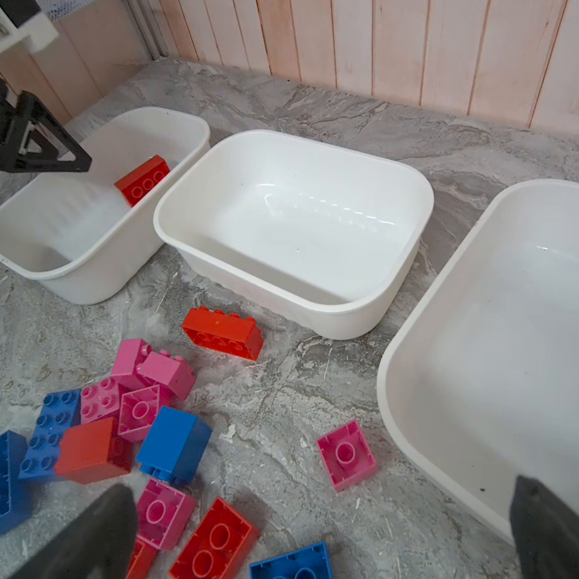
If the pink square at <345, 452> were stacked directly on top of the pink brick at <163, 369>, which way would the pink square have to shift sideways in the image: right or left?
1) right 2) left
2
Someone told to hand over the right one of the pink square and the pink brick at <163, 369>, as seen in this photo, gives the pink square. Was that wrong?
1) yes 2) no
2
